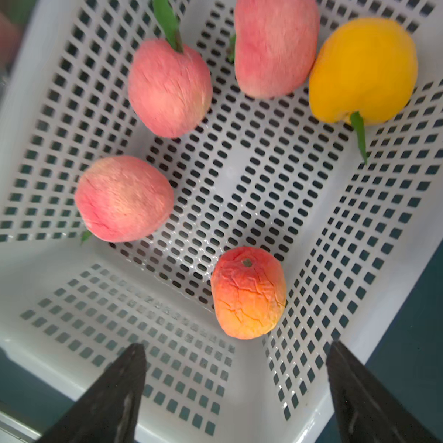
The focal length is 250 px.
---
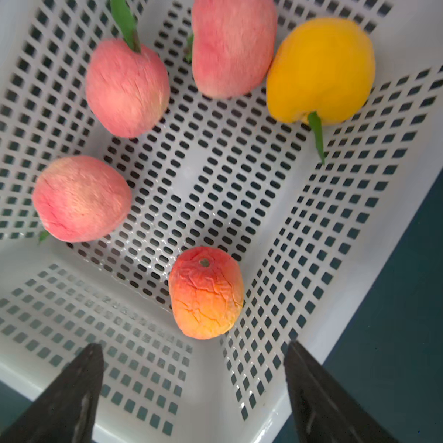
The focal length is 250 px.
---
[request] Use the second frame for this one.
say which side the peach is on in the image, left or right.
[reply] left
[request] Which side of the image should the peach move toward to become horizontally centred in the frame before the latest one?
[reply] right
